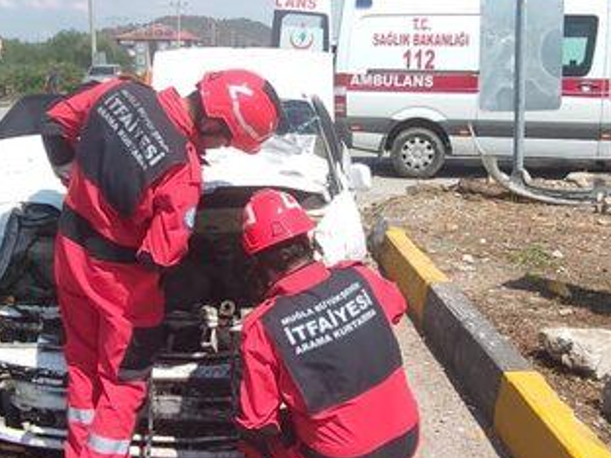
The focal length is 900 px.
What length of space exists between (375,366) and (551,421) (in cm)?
88

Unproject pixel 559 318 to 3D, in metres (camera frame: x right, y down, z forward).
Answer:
(1.49, 0.52, 5.23)

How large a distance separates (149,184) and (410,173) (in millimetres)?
9929

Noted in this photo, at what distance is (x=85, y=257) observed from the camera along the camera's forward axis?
326cm

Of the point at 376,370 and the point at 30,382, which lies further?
the point at 30,382

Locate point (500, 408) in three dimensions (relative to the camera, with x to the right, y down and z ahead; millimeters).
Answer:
(863, 793, 3957)

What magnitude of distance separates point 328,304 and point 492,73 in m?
7.74

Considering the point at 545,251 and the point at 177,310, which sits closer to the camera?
the point at 177,310

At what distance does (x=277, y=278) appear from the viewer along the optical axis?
125 inches

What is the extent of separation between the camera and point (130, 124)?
10.1 feet

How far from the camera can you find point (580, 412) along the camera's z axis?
3857 mm

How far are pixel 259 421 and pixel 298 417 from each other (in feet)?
0.46

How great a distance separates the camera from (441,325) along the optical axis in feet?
16.6

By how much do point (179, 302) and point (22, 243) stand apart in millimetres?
756

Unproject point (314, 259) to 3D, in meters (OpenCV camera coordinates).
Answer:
(0.03, 0.11, 3.21)

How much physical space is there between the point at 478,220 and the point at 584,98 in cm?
425

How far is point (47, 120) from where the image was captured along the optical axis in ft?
11.3

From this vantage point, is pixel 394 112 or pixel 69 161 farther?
pixel 394 112

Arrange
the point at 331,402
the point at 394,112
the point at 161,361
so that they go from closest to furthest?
the point at 331,402 < the point at 161,361 < the point at 394,112

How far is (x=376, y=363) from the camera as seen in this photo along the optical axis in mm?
3057

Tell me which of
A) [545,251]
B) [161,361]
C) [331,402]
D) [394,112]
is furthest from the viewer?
[394,112]

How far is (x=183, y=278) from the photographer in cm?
385

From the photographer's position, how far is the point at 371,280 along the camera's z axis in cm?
323
